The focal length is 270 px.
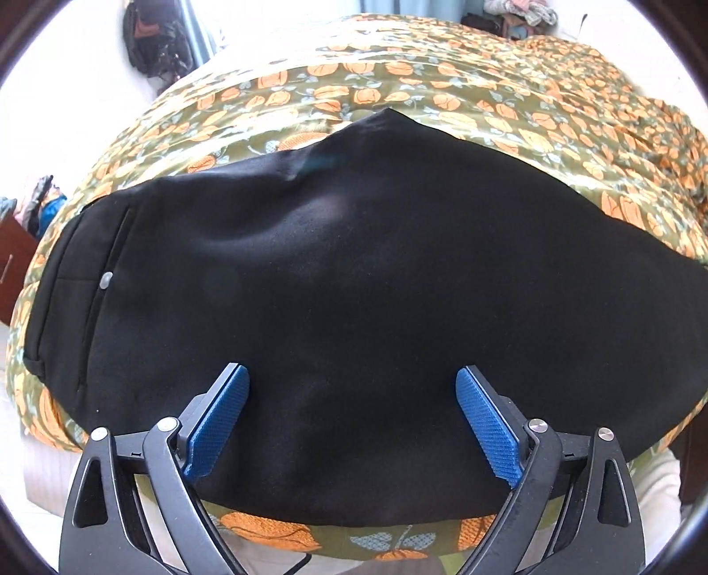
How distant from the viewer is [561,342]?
0.11 meters

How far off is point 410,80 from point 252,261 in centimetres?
34.3

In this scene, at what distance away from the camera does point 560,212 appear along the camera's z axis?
0.509 feet

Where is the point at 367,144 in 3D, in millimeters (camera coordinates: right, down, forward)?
(12, -102, 169)

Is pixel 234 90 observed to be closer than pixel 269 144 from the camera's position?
No

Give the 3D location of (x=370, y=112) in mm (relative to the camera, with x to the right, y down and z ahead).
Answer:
(22, -205, 261)

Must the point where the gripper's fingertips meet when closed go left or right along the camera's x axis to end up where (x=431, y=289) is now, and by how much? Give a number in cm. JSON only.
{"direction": "right", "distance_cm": 3.9}

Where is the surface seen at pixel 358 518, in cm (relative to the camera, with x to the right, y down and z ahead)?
(0.3, 9.4, 8.5)

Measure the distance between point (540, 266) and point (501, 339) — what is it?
0.06 m

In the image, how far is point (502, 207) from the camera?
0.504 ft

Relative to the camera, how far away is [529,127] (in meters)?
0.25

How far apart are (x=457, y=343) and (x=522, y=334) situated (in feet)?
0.12

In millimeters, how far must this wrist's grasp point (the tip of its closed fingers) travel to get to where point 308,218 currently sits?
81

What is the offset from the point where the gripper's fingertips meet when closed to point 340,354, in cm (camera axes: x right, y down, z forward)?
(-0.4, -0.9, -1.6)

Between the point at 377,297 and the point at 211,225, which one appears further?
the point at 211,225

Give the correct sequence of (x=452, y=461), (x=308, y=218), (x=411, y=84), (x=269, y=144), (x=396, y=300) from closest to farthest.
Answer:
(x=452, y=461) < (x=396, y=300) < (x=308, y=218) < (x=269, y=144) < (x=411, y=84)

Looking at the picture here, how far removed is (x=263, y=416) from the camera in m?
0.10

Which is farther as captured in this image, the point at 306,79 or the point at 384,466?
the point at 306,79

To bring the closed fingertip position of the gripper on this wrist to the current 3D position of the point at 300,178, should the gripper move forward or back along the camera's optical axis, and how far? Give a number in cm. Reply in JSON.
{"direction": "forward", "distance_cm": 3.0}

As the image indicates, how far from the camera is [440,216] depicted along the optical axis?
0.15m

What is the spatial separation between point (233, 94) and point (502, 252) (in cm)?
41.0

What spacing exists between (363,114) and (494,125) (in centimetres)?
15.5

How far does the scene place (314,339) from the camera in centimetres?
11.7

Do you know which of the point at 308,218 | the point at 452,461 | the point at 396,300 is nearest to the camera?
the point at 452,461

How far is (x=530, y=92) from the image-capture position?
0.28 metres

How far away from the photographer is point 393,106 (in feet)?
0.86

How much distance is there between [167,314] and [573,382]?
219 millimetres
